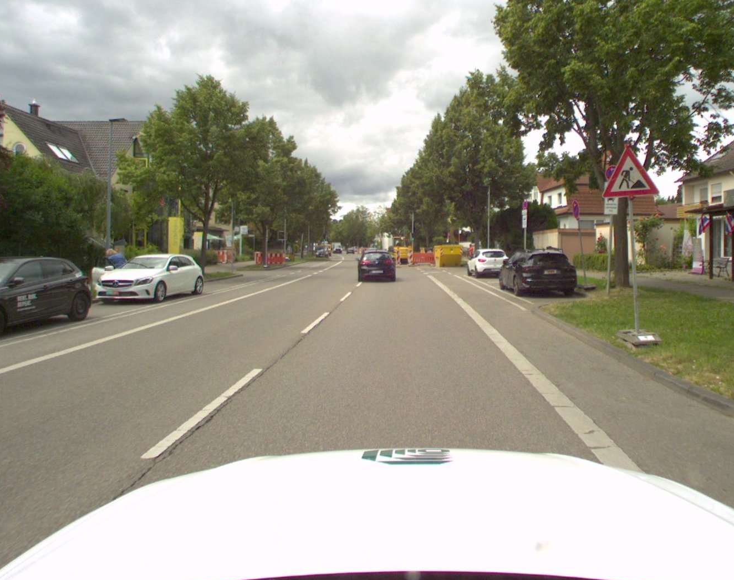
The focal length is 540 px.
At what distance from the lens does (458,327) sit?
10.3 metres

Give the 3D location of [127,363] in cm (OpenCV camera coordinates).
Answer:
(-323, 97, 767)

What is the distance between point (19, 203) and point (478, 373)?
19.3 metres

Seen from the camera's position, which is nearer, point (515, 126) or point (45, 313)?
point (45, 313)

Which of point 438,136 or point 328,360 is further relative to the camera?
point 438,136

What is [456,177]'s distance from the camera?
138 ft

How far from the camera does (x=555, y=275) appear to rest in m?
15.6

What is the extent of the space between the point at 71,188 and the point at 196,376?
1918 cm

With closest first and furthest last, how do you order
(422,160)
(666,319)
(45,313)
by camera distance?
(666,319), (45,313), (422,160)

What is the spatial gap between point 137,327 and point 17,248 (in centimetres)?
1331

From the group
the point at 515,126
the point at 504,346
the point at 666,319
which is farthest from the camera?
the point at 515,126

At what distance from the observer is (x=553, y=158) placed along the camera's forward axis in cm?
1935

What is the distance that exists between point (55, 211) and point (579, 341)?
19948 millimetres

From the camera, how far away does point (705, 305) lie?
467 inches

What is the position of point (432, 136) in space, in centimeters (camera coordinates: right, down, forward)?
(505, -1152, 3970)

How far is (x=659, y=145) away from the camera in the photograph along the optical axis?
17609mm

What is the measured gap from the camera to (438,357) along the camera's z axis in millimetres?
7613

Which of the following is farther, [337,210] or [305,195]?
[337,210]

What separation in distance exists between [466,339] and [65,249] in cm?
2126

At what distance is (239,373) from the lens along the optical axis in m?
6.85

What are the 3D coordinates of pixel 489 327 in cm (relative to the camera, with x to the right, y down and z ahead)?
(234, 69, 1013)

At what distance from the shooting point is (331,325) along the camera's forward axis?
11053 mm

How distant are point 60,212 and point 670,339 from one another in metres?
21.5
